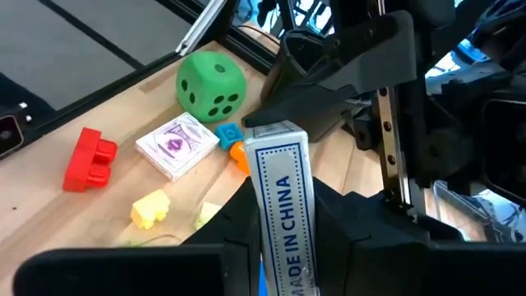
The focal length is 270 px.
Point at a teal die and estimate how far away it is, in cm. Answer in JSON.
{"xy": [210, 87], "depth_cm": 37.1}
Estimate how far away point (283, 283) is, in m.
0.084
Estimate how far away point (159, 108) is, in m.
0.398
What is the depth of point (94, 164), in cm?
28.5
